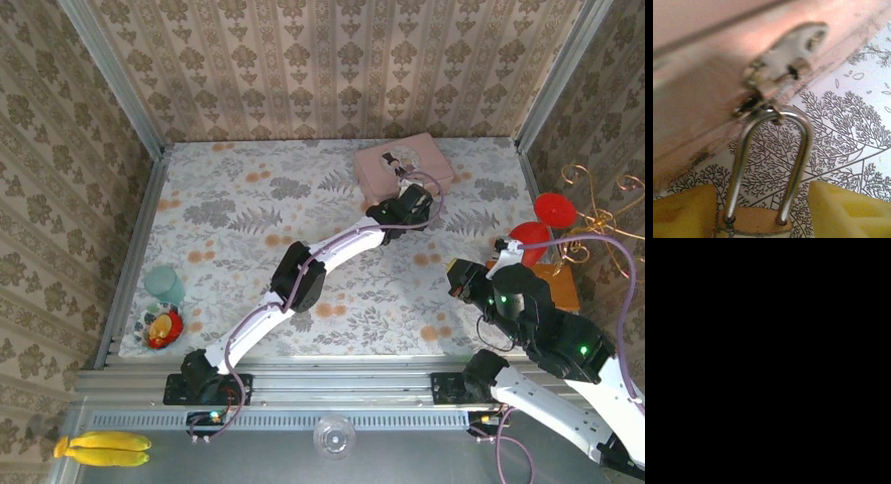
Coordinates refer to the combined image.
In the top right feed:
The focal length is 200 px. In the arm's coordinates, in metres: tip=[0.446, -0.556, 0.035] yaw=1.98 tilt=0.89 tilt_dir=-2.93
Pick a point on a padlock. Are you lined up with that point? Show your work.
Padlock: at (752, 222)
Spot straight below the gripper: (758, 193)
Gap right in the image: about -0.006 m
Gap up in the image: about -0.013 m
Image right, in the arm's axes = (cos(yaw), sin(yaw)) = (cos(1.98), sin(1.98)) = (-0.398, 0.917)
Image up, in the arm's axes = (-sin(yaw), cos(yaw)) = (-0.917, -0.398)
Move = gap right * image right + gap up * image up = -0.006 * (-0.398, 0.917) + (-0.013) * (-0.917, -0.398) = (0.014, 0.000) m
New position = tip + move = (0.446, -0.556) + (0.014, 0.000) = (0.460, -0.556) m
Length of the move = sqrt(0.014^2 + 0.000^2) = 0.014 m
Lined up (within 0.02 m)? 0.014 < 0.02, so yes
